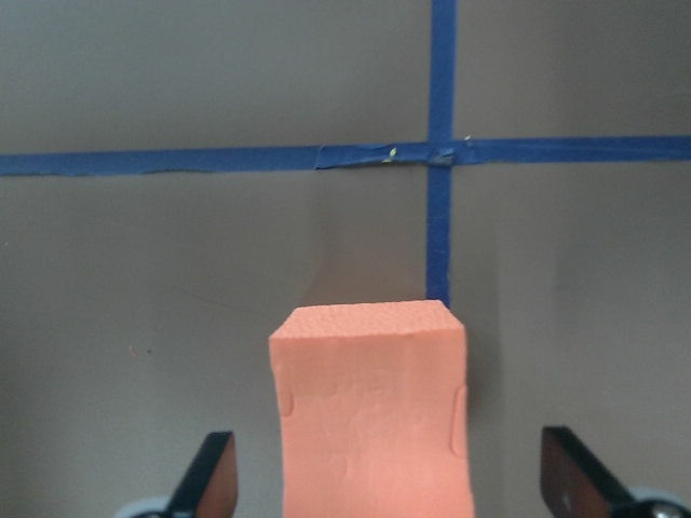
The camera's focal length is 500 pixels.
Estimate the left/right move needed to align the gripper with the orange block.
left: 0.5 centimeters

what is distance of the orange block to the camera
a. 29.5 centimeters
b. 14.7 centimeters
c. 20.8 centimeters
b

